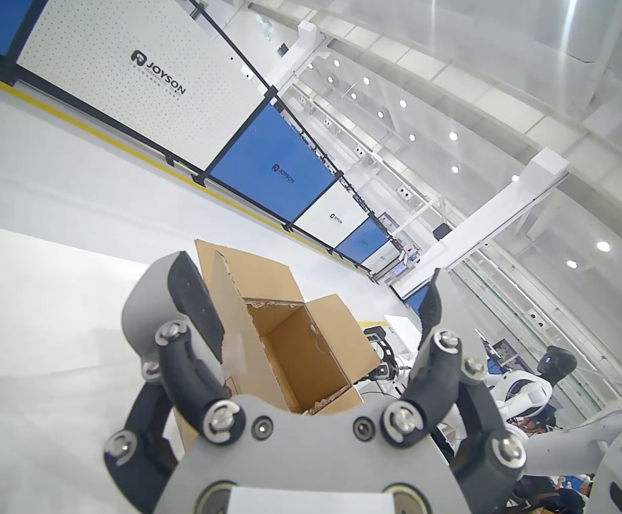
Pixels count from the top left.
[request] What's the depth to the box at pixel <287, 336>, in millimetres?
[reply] About 648 millimetres from the camera.
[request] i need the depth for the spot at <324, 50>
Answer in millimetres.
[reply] 6020 millimetres.
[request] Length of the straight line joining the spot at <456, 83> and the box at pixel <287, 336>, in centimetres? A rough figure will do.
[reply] It comes to 637 centimetres.
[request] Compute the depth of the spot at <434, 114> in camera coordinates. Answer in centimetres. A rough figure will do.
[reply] It's about 562 centimetres away.
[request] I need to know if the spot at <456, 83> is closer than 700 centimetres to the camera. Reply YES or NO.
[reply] YES
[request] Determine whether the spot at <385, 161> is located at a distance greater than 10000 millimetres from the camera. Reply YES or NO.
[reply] NO
